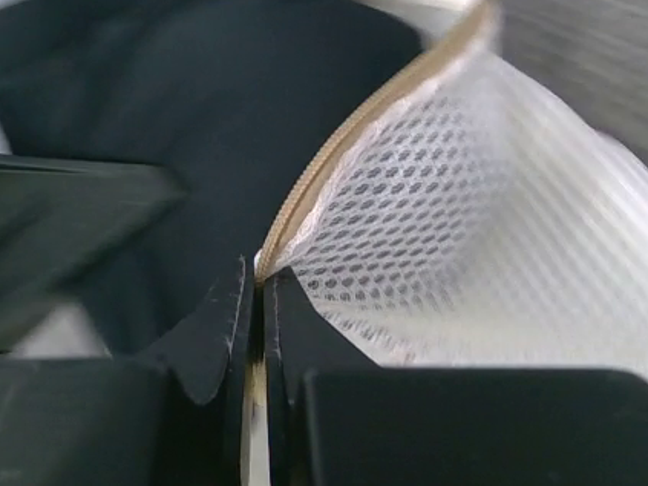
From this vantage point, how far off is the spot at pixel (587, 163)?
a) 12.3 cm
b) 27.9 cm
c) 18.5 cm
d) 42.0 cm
c)
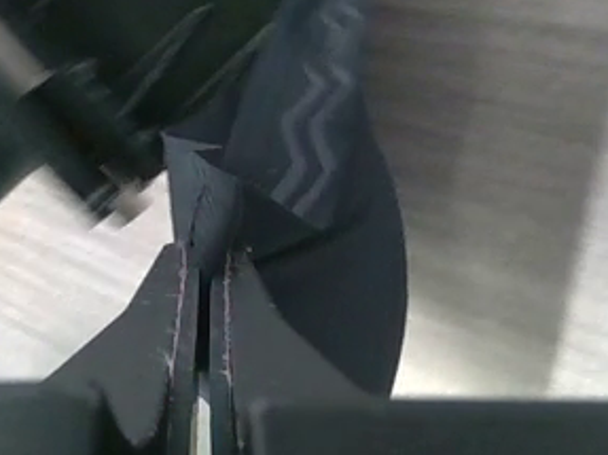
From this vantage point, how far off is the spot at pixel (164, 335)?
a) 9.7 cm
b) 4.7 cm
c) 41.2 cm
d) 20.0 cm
a)
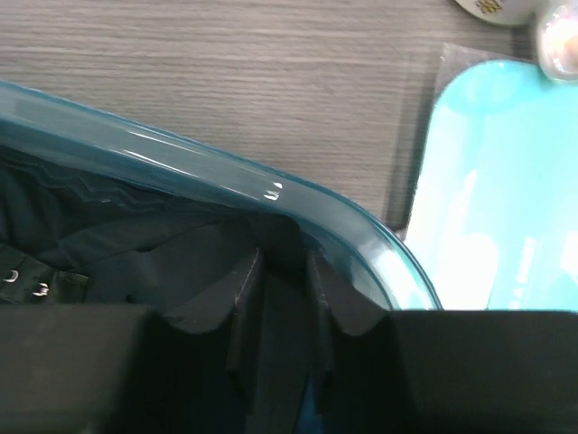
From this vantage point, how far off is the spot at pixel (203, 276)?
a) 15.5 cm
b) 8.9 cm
a)
